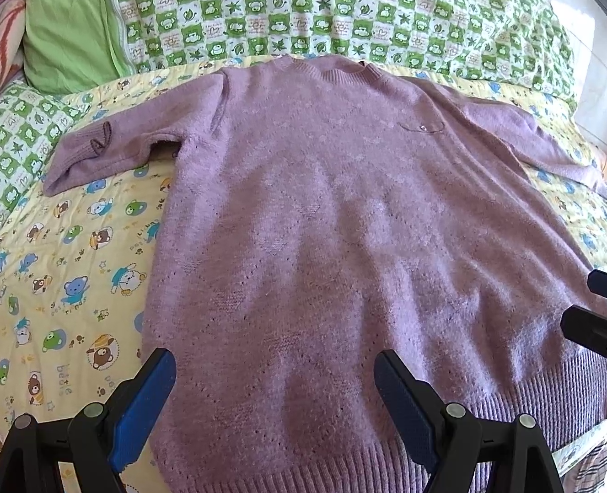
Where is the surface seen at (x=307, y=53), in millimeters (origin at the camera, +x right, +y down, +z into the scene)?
(17, -375, 456)

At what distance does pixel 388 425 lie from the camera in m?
0.14

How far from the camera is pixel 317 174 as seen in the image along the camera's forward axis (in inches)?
11.12

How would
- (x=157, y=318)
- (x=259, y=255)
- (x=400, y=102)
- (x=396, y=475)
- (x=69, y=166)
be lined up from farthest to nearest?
1. (x=400, y=102)
2. (x=69, y=166)
3. (x=259, y=255)
4. (x=157, y=318)
5. (x=396, y=475)

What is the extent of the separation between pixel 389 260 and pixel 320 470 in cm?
15.5

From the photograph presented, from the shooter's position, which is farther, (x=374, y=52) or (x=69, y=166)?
(x=374, y=52)

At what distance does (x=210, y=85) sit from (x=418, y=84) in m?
0.34

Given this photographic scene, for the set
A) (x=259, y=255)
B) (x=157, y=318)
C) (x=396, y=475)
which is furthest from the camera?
(x=259, y=255)

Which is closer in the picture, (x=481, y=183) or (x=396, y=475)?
(x=396, y=475)

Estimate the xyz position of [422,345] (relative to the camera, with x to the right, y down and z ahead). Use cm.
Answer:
(8.3, 6.5, 17.3)

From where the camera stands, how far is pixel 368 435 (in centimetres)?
13.3

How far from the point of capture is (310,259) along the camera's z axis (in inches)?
8.32

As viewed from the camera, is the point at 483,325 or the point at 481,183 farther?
the point at 481,183

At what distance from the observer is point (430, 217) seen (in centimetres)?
25.8

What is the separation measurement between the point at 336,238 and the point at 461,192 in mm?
173

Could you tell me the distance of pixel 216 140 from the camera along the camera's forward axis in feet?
0.99

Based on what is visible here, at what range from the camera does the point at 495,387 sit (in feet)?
0.50

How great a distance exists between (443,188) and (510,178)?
130 millimetres

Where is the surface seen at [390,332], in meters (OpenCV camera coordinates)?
(0.056, 0.053, 0.168)

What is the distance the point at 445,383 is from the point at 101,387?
0.790 feet

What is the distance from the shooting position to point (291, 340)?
0.541 ft

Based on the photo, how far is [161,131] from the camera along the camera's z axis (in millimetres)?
280

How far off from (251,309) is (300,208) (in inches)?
4.15
